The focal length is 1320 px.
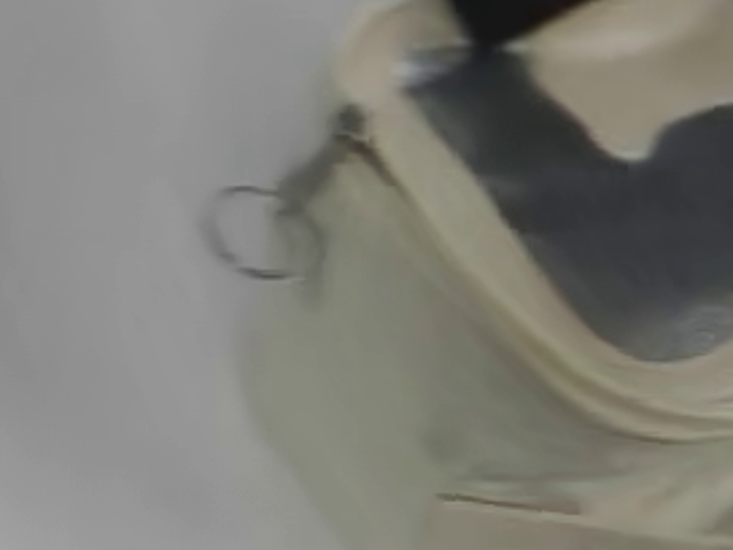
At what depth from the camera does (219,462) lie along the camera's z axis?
378 millimetres

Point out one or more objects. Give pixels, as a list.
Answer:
- bag (402, 403)

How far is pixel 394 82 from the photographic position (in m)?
0.27

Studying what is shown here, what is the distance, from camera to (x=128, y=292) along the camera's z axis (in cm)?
40.6

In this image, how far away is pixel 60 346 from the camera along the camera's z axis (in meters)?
0.39

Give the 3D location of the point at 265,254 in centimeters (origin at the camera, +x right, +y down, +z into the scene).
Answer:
(-3.2, -0.6, 42.3)

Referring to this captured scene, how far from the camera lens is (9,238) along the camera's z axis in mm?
408

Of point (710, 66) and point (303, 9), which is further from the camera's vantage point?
point (303, 9)

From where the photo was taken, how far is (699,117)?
0.896ft

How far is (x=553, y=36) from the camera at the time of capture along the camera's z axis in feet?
0.92

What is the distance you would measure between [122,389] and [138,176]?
0.08 metres

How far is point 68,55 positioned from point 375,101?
0.22 metres

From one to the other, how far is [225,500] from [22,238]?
0.10 meters

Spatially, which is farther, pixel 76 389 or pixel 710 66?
pixel 76 389

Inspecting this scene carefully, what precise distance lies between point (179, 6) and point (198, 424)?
16.7 centimetres

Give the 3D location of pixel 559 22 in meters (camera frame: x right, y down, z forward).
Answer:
(0.041, -0.053, 0.282)

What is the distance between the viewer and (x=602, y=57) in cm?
28.0

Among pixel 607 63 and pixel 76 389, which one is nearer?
pixel 607 63
